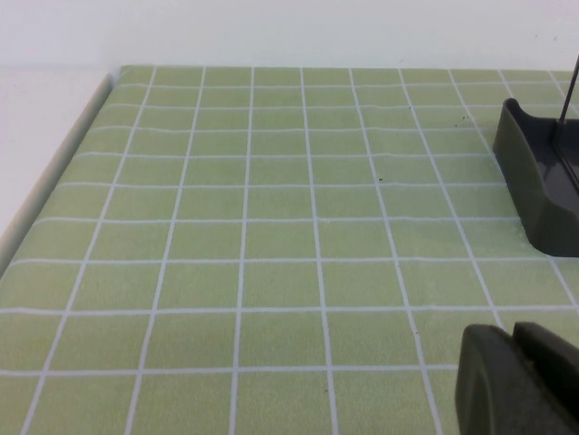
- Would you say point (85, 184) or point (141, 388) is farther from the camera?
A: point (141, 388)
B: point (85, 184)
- B
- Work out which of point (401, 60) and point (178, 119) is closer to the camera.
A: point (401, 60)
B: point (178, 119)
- B
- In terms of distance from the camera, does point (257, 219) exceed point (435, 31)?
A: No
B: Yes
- A
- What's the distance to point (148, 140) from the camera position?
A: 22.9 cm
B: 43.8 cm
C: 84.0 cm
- B
